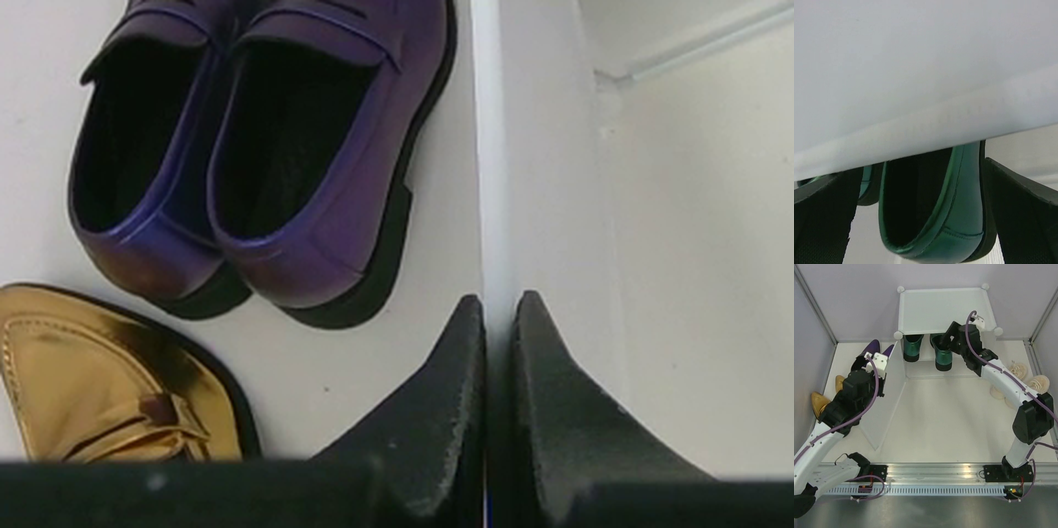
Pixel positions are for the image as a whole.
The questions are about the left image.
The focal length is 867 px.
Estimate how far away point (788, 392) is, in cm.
42.1
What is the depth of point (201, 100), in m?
0.451
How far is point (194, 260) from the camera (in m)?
0.446
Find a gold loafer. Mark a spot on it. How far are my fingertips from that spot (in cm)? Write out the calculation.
Where the fingertips would meet: at (499, 312), depth ≈ 14.9 cm
Gold loafer: at (104, 377), depth ≈ 44.5 cm
Forward = object depth - fingertip depth = 44.5 - 14.9 = 29.6 cm
Right of the fingertips ≈ -20.8 cm
Down from the fingertips ≈ 7.1 cm
Distance = √(forward² + right² + down²) = √(29.6² + (-20.8)² + 7.1²) = 36.9 cm
